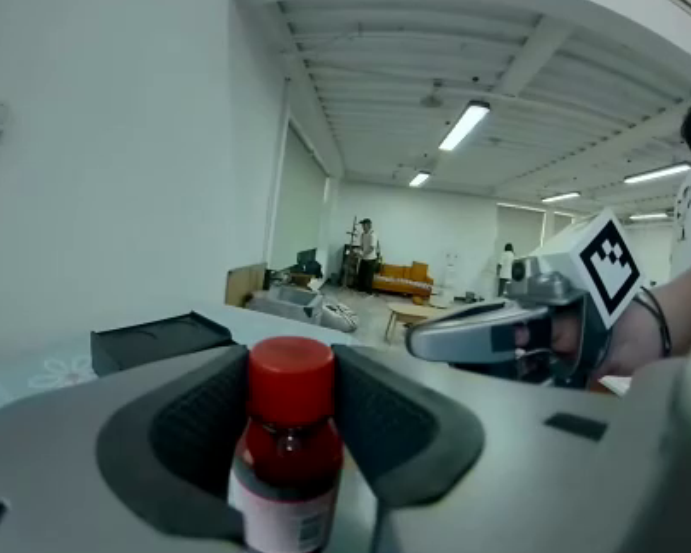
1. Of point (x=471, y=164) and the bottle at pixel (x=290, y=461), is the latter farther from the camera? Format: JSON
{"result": false}
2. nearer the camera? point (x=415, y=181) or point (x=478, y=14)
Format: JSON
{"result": "point (x=478, y=14)"}
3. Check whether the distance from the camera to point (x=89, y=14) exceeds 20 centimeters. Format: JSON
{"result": true}
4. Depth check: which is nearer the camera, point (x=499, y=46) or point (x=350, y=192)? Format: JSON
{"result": "point (x=499, y=46)"}
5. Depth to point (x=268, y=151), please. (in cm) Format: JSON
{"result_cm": 180}
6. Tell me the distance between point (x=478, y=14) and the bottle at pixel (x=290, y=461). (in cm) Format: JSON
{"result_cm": 221}
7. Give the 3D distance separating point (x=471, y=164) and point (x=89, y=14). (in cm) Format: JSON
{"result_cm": 491}
